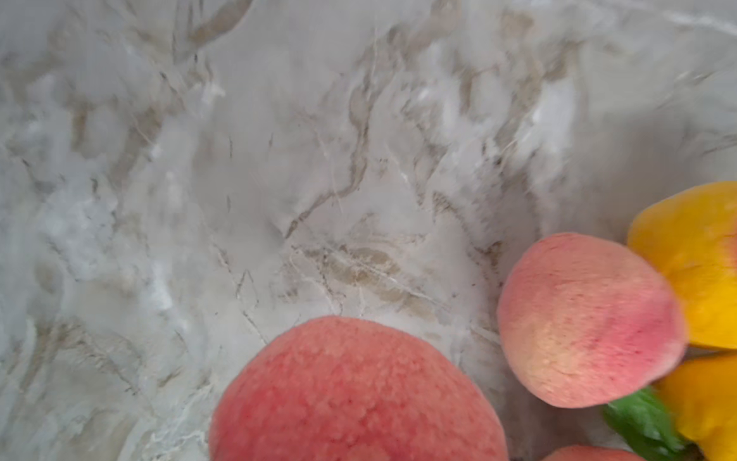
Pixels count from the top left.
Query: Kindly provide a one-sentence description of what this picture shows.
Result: The picture shows several pink and yellow peach-like fruits, with a bit of green among them, gathered towards the bottom and right of a veined grey surface.
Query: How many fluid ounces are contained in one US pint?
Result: One US pint contains 16 US fluid ounces.
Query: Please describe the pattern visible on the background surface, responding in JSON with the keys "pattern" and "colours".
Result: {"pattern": "marble-like veining", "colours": ["grey", "white", "brown"]}
Query: Length of the straight line joining the pink-red peach near [355, 441] and the surface at [94, 62]? Round it.
Result: Around 23 cm
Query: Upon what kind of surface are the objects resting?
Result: A marble-patterned surface
